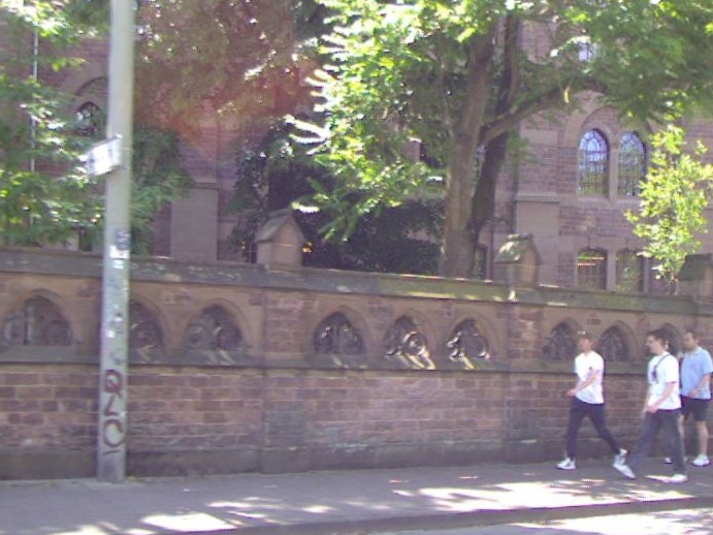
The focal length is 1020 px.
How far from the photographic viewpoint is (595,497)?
34.6 feet

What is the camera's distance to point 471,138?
1538 centimetres

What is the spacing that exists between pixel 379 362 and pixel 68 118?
188 inches

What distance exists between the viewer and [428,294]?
41.4 ft

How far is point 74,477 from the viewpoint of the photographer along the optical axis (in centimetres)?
985

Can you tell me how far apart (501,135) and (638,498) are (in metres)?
8.50

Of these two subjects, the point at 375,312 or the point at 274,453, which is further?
the point at 375,312

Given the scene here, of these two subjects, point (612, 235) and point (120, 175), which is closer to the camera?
point (120, 175)

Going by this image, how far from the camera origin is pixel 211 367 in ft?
36.2

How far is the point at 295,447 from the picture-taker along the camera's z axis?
1140 centimetres

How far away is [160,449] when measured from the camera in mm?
10689

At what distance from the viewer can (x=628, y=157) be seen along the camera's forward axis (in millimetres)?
31728

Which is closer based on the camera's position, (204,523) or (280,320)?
(204,523)

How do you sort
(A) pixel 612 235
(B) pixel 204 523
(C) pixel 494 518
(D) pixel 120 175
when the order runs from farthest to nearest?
(A) pixel 612 235 → (D) pixel 120 175 → (C) pixel 494 518 → (B) pixel 204 523

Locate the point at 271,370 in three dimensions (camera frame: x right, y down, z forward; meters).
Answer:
(-0.96, 1.11, 11.38)

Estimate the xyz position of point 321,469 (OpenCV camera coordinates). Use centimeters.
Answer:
(-40, 218, 1129)

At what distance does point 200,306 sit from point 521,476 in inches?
160

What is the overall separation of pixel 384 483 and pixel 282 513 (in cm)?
199

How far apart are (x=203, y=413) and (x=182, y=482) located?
1.20 meters

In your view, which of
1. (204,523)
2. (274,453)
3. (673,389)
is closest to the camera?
(204,523)

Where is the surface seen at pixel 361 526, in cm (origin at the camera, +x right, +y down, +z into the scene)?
(5, 218, 878)

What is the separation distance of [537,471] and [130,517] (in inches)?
216

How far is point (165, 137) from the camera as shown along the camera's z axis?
64.5 ft
